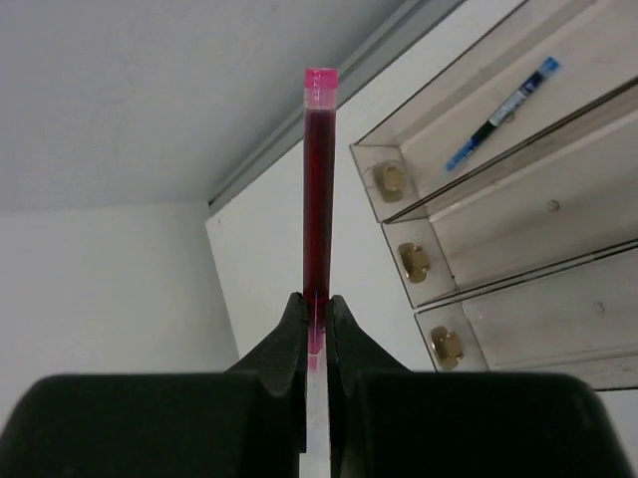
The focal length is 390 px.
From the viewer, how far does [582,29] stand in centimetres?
26.4

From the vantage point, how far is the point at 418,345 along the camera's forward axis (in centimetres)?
41.7

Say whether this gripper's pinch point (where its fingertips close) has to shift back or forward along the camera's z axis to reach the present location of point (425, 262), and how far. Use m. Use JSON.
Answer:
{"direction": "forward", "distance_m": 0.209}

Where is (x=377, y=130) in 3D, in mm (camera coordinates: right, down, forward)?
(46, -103, 356)

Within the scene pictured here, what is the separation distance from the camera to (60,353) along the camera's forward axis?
676mm

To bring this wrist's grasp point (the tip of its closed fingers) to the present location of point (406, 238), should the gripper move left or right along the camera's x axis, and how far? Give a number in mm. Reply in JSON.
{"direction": "right", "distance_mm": 75}

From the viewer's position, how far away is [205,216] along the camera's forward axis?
899 mm

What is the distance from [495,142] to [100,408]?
13.48 inches

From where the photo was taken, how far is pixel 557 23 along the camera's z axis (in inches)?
10.81

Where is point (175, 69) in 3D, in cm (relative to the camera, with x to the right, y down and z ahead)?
(-16.7, -19.4, 43.2)

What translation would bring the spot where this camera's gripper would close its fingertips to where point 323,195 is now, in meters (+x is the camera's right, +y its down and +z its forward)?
(0.002, -0.036, -0.028)

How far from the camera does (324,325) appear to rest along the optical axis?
4.47 inches

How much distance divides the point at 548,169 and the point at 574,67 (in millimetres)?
71

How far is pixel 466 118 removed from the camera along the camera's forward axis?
1.104 ft

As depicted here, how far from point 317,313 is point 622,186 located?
25.1cm

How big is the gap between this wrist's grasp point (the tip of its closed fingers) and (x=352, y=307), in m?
0.347

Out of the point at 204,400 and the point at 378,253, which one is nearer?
the point at 204,400

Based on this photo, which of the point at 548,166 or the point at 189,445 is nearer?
the point at 189,445

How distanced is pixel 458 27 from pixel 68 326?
2.476ft

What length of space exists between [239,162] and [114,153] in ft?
0.677

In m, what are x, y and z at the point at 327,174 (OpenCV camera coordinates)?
(0.000, -0.021, 0.119)

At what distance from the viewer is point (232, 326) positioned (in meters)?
0.771

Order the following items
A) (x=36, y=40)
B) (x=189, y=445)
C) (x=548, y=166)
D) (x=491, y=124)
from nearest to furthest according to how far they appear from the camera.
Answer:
(x=189, y=445), (x=548, y=166), (x=491, y=124), (x=36, y=40)

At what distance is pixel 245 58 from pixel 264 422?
474mm

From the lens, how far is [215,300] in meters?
0.863

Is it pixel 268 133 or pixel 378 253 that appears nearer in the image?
pixel 378 253

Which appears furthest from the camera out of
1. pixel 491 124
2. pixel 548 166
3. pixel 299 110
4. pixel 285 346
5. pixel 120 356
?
pixel 120 356
